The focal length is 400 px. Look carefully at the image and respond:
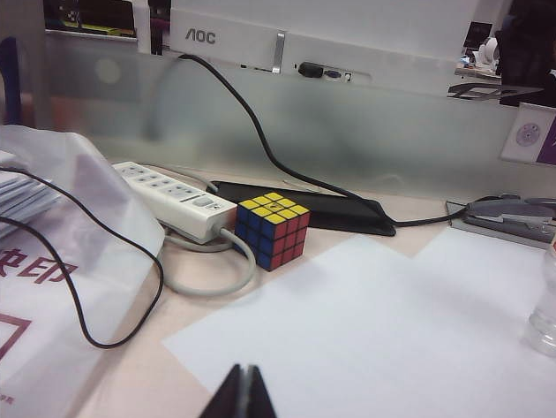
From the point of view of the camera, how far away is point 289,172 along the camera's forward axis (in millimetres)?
541

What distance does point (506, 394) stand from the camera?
12.27 inches

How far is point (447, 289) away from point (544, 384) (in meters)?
0.127

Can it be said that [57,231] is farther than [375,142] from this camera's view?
No

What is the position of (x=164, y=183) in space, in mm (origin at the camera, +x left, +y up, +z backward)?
(137, 31, -489)

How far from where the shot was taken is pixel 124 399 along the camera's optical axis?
0.878ft

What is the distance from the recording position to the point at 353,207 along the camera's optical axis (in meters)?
0.580

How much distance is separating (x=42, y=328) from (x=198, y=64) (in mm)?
415

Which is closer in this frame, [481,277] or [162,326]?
[162,326]

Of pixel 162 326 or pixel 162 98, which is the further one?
pixel 162 98

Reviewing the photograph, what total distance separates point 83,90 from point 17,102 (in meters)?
0.091

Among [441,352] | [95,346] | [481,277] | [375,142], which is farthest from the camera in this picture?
[375,142]

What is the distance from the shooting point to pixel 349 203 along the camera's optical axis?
589 millimetres

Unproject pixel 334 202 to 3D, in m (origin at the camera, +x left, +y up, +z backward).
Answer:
(-0.084, 0.009, -0.585)

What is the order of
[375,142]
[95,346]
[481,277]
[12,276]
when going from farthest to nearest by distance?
[375,142] → [481,277] → [12,276] → [95,346]

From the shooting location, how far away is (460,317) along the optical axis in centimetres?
39.2

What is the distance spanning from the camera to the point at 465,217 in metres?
0.589

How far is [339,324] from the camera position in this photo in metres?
0.361

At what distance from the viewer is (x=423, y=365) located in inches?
12.96

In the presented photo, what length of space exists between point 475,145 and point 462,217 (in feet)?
0.397

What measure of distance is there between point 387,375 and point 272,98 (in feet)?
1.365

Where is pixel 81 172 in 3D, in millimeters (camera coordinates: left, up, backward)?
(208, 38, -430)

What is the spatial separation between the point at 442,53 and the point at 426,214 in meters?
0.292
